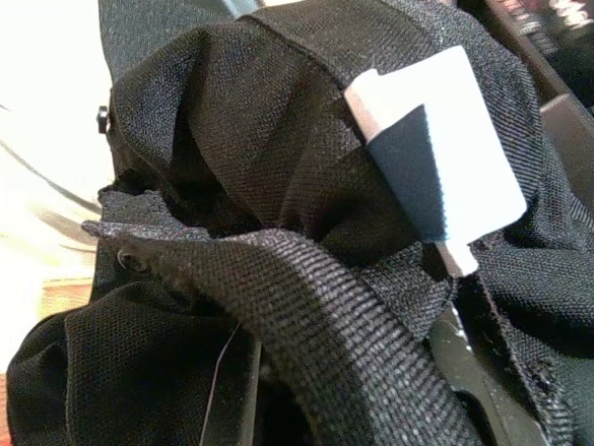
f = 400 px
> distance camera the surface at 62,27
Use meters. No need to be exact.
0.28 meters.
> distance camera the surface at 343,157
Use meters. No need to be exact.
0.07 meters.
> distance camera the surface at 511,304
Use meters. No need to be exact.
0.09 meters.
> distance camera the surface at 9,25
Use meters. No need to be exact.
0.29 meters.
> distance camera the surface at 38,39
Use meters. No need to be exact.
0.29 meters.
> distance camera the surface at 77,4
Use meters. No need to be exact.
0.27 meters.
